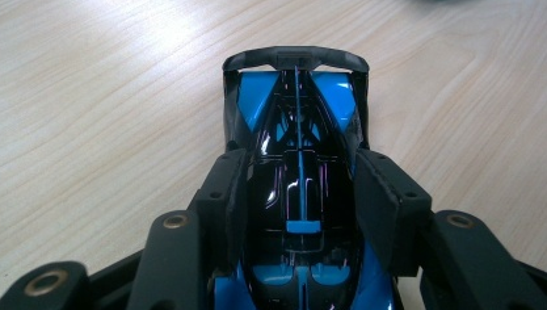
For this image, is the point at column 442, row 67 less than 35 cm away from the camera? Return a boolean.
true
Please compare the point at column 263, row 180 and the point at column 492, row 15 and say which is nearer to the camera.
the point at column 263, row 180
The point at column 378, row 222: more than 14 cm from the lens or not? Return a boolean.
false
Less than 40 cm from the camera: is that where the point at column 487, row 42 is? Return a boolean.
true
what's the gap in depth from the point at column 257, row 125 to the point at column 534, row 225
roughly 2.1 cm
